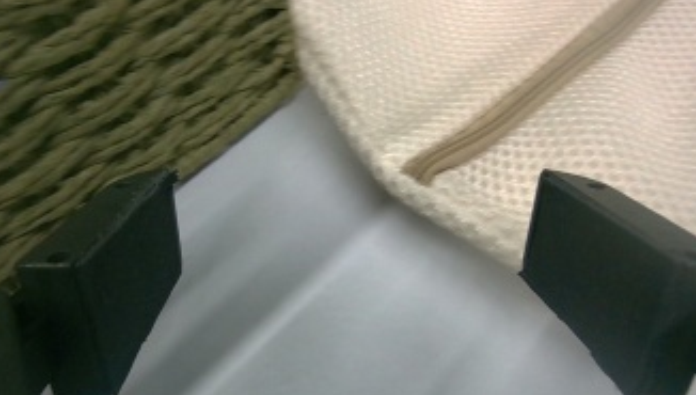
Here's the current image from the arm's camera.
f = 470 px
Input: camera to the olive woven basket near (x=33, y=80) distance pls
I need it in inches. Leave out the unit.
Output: 3.9
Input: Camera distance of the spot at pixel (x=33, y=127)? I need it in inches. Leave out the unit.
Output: 4.1
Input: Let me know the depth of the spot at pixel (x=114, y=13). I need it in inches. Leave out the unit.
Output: 4.1
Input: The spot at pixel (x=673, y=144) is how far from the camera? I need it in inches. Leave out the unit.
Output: 5.9
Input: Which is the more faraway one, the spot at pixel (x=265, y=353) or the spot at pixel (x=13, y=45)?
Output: spot at pixel (x=265, y=353)
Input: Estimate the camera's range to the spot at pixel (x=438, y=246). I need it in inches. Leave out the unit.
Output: 5.3
